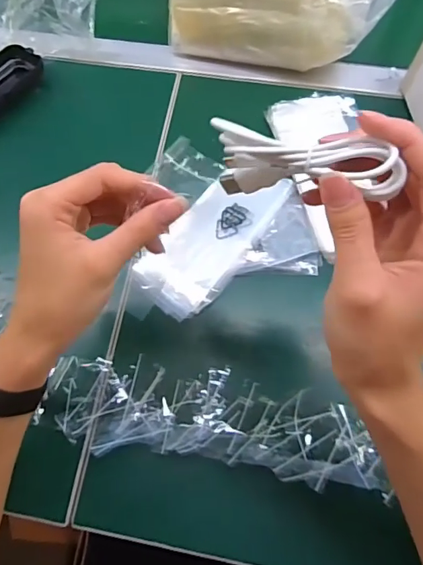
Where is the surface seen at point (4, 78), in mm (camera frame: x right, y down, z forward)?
(-238, -235, 493)

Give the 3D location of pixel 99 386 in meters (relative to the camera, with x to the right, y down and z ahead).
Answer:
(-0.092, 0.080, 0.385)

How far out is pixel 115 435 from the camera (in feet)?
1.189

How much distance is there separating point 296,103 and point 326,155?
0.283 meters

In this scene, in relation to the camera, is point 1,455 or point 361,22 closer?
point 1,455

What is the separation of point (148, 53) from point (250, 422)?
16.38 inches

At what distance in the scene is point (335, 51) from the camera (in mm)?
470

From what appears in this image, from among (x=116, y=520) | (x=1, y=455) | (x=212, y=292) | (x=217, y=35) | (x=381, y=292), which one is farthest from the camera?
(x=217, y=35)

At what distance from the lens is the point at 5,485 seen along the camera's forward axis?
331mm

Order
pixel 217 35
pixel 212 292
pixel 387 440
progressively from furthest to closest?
pixel 217 35 → pixel 212 292 → pixel 387 440

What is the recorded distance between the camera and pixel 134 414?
0.377 meters

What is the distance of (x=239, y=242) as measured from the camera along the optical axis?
0.429 meters

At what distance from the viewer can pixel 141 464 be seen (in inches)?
14.50

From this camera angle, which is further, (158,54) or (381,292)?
(158,54)

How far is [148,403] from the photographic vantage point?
38.2cm

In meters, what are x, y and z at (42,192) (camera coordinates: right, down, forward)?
(-0.097, -0.052, 0.255)

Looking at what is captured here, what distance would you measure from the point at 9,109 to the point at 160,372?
331 millimetres

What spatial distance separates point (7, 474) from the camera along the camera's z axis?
32.7 centimetres

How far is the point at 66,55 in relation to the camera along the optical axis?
50.4 cm

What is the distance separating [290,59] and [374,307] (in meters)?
0.362

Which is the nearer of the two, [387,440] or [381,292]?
[381,292]

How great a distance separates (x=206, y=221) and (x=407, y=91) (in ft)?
0.869

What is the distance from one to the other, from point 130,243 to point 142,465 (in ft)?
0.615
